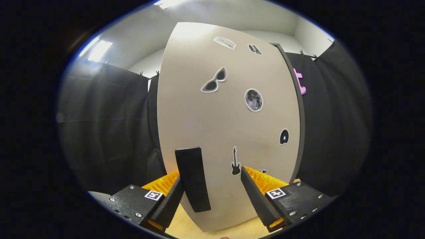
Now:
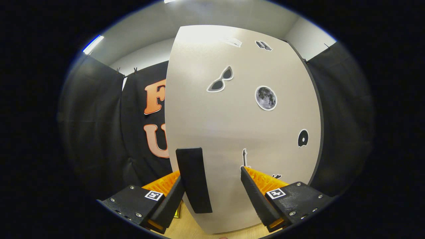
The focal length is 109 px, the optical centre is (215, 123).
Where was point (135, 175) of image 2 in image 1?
[158, 163]
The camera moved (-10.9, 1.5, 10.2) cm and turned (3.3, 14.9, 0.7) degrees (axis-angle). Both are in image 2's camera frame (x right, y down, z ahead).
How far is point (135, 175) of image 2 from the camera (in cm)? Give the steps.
Match in image 1: (158, 163)
Lens distortion: too large to triangulate
Depth by eye ≈ 66.5 cm
